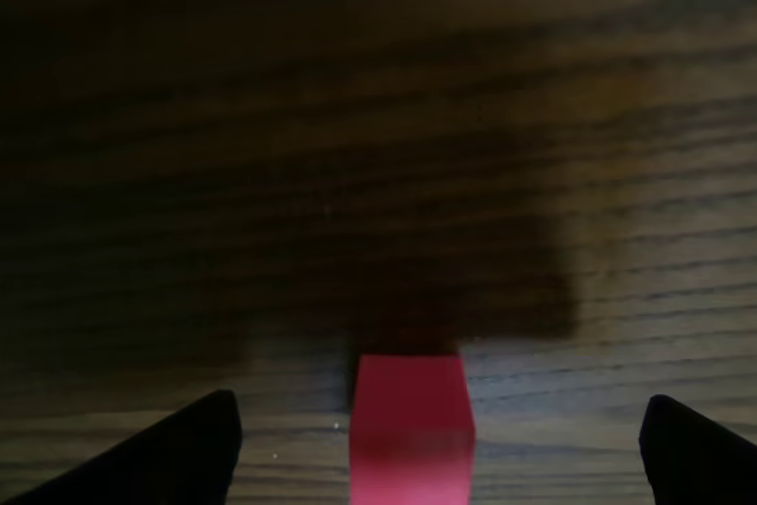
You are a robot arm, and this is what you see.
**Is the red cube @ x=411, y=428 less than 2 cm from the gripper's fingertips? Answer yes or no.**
Yes

